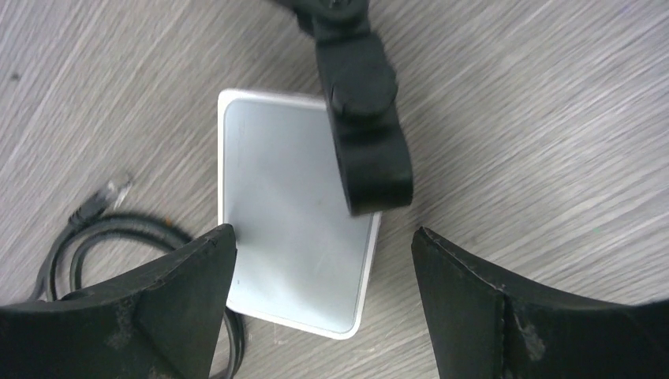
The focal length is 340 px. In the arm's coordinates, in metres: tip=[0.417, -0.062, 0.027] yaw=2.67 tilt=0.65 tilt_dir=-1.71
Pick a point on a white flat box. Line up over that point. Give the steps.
White flat box: at (296, 238)
Going straight down, the gripper lands at: (323, 235)
Gap right in the picture ≈ -0.011 m
Gap up in the picture ≈ 0.000 m
Picture right, in the arm's axes = (cos(yaw), sin(yaw)) = (cos(2.67), sin(2.67)) = (-0.891, 0.454)
Picture up, in the arm's axes = (-sin(yaw), cos(yaw)) = (-0.454, -0.891)
Move = gap right × picture right + gap up × picture up = -0.011 × (-0.891, 0.454) + 0.000 × (-0.454, -0.891) = (0.010, -0.005) m
New position = tip + move = (0.417, -0.062) + (0.010, -0.005) = (0.427, -0.067) m
Distance to move = √(0.010² + (-0.005)²) = 0.011 m
Lined up before moving (within 0.02 m)? 0.011 < 0.02, so yes
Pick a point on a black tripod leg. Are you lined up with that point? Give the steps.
Black tripod leg: at (364, 134)
Going straight down, the gripper lands at: (323, 235)
Gap right in the picture ≈ 0.021 m
Gap up in the picture ≈ 0.047 m
Picture right, in the arm's axes = (cos(yaw), sin(yaw)) = (cos(2.67), sin(2.67)) = (-0.891, 0.454)
Picture up, in the arm's axes = (-sin(yaw), cos(yaw)) = (-0.454, -0.891)
Move = gap right × picture right + gap up × picture up = 0.021 × (-0.891, 0.454) + 0.047 × (-0.454, -0.891) = (-0.040, -0.032) m
New position = tip + move = (0.417, -0.062) + (-0.040, -0.032) = (0.377, -0.094) m
Distance to move = √((-0.040)² + (-0.032)²) = 0.051 m
Lined up (within 0.02 m)? 0.051 ≥ 0.02, so no
